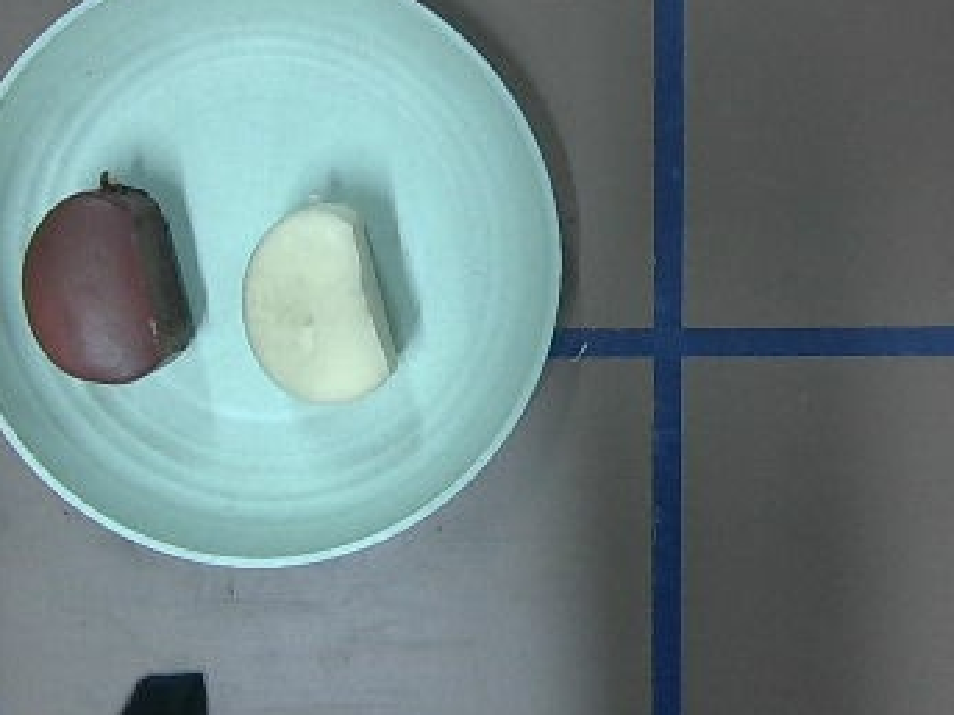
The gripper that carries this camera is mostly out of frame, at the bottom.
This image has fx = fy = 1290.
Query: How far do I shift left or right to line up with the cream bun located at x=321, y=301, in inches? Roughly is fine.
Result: 3 in to the left.
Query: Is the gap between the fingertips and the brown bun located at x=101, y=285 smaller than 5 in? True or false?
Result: False.
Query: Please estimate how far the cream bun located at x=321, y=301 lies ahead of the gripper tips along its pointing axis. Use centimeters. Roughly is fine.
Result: 24 cm.
